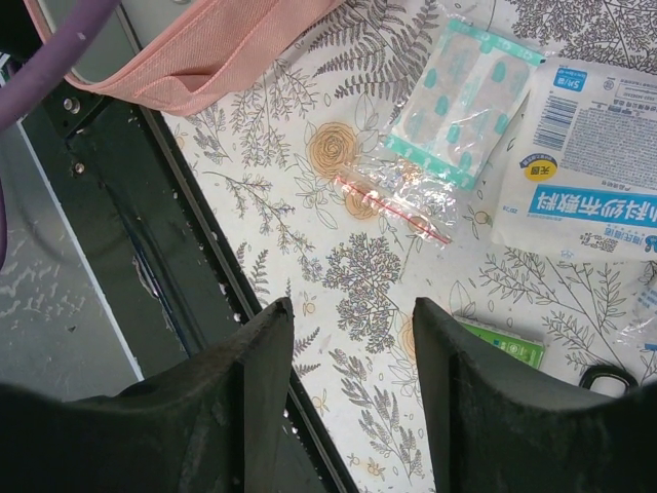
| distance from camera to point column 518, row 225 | 10 inches |
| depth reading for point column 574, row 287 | 10 inches |
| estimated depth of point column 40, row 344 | 18 inches |
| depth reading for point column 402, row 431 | 12 inches |
